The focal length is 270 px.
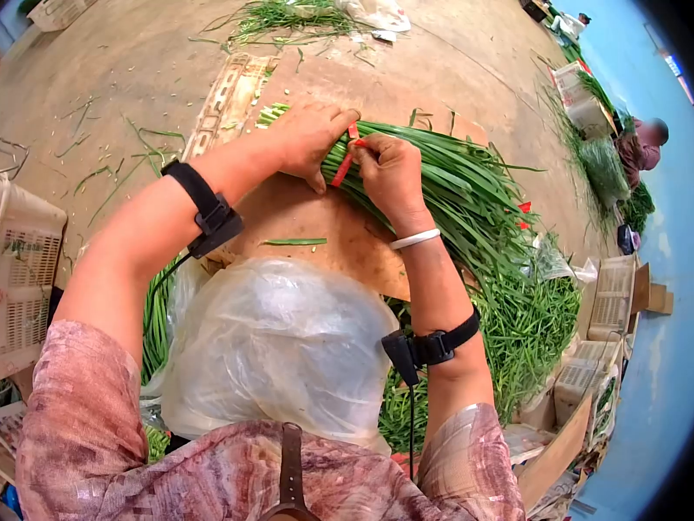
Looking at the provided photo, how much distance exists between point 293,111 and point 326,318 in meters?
0.266

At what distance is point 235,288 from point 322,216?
0.529 feet

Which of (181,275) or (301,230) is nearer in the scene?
(301,230)

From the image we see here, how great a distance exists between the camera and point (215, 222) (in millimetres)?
230

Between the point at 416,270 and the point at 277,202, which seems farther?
the point at 277,202

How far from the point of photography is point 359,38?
0.854 m

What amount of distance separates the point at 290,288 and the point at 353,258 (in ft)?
0.387

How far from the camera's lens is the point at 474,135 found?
1.558ft

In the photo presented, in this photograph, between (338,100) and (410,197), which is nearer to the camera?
(410,197)

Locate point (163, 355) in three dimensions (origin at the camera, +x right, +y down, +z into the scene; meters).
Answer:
(-0.388, 0.205, 0.443)

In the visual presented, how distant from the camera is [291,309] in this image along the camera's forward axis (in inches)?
11.77

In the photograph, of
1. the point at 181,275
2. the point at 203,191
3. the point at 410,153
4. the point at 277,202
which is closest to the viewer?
the point at 203,191

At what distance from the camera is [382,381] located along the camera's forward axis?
35.3 centimetres

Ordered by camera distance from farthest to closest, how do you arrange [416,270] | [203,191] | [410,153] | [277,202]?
[277,202], [416,270], [410,153], [203,191]

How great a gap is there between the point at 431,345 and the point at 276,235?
25.1 cm

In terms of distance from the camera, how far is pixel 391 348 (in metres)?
0.308

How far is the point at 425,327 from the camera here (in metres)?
0.280

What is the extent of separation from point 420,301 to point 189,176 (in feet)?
0.864

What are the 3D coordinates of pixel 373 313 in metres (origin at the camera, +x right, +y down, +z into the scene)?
(0.036, 0.070, 0.347)

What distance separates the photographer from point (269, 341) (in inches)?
11.45

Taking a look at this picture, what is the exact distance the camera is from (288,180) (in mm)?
370

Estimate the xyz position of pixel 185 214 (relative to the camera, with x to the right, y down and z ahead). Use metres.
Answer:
(-0.137, -0.040, 0.194)

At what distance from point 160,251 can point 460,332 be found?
0.304m
